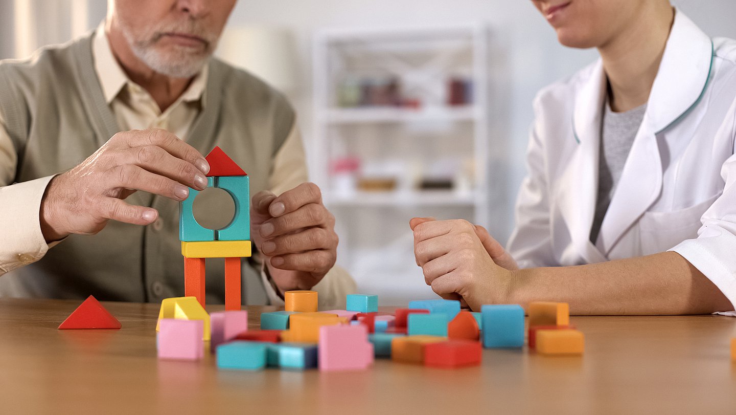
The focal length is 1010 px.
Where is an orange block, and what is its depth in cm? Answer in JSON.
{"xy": [308, 326], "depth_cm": 82.1}
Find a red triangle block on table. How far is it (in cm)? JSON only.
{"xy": [90, 317], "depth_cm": 95.9}
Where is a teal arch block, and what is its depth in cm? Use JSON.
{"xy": [190, 221], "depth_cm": 98.4}
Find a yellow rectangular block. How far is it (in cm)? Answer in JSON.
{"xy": [216, 249], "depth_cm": 98.4}
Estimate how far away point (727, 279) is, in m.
1.030
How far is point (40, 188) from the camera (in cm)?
106.4
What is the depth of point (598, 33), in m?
1.329
